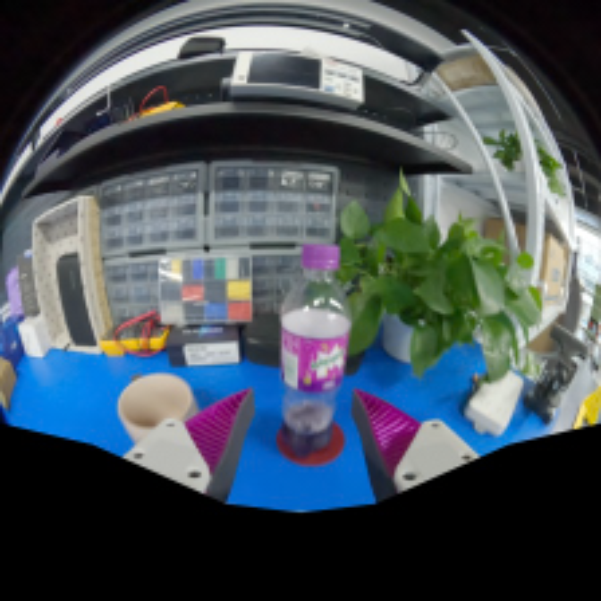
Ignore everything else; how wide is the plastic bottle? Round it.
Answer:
~5 centimeters.
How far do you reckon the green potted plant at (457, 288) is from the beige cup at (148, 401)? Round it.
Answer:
~39 centimeters.
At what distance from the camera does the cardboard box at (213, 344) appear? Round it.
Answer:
~39 centimeters.
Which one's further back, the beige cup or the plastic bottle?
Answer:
The beige cup.
